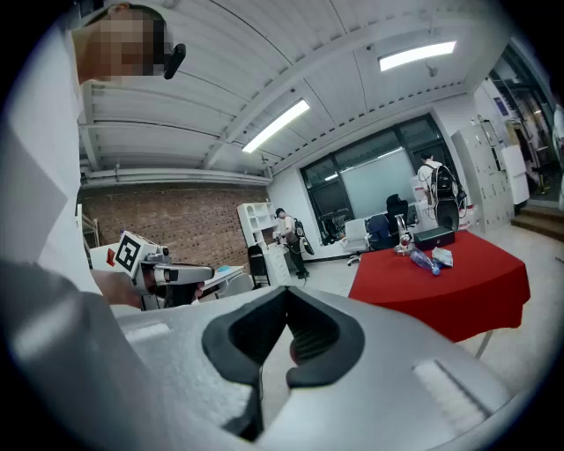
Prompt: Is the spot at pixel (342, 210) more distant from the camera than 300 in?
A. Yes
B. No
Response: B. No

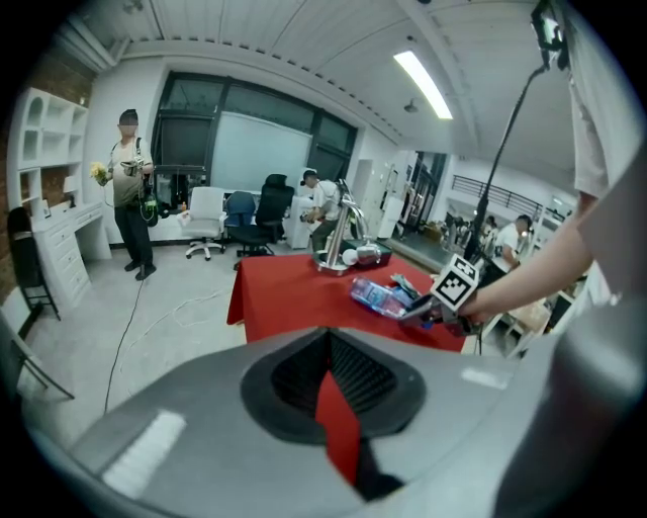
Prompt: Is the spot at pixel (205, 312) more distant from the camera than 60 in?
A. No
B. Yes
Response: A. No

